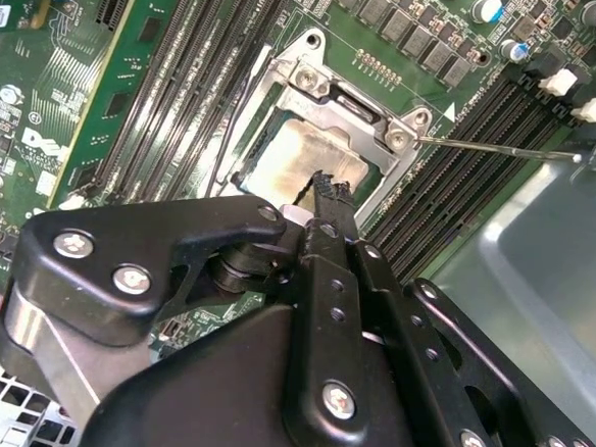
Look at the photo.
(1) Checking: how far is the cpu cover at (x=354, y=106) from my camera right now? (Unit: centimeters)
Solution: 16.6 centimeters
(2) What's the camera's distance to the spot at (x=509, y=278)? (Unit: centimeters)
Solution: 17.7 centimeters
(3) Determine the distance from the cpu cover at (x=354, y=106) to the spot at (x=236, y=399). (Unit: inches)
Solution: 5.2 inches
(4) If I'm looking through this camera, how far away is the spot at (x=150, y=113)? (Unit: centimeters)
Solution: 16.6 centimeters
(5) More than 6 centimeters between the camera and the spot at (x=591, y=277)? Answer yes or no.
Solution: yes
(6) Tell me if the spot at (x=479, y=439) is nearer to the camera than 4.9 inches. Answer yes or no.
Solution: yes
